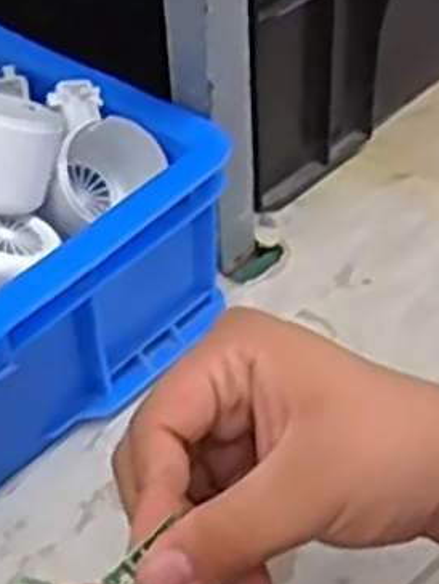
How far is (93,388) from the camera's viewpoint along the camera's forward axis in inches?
21.41

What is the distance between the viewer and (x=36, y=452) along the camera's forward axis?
0.534m

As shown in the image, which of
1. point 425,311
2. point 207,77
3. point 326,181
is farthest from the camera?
point 326,181

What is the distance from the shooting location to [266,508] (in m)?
0.343

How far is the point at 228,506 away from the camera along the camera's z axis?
1.130 ft

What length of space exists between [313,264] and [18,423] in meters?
0.194

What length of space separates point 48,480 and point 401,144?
0.332 metres

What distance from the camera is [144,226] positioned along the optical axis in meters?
0.497

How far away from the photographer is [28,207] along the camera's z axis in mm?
497

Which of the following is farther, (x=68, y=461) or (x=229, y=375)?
(x=68, y=461)

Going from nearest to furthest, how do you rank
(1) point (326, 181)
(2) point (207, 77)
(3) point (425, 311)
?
(2) point (207, 77) < (3) point (425, 311) < (1) point (326, 181)

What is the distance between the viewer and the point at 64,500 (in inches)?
20.21

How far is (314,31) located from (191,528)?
1.193ft

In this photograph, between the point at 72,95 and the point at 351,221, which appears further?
the point at 351,221

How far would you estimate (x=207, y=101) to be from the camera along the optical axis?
52.8cm

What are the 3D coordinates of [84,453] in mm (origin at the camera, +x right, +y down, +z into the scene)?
(-66, 78, 532)

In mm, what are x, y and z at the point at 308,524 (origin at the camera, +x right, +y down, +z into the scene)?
(27, 71, 345)

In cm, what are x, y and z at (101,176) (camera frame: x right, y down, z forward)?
(-6.2, -6.1, 56.1)

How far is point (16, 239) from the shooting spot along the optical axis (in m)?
0.485

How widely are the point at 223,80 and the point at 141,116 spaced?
4.7 centimetres

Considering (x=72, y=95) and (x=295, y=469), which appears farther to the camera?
(x=72, y=95)

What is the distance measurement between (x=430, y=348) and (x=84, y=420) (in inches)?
7.36

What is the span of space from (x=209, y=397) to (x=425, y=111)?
0.443m
